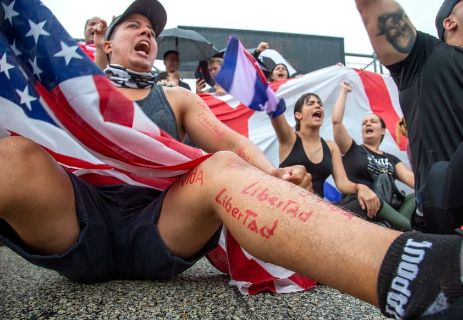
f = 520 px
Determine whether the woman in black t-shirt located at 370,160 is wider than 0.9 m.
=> No
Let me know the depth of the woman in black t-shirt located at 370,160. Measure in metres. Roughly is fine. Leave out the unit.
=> 4.46
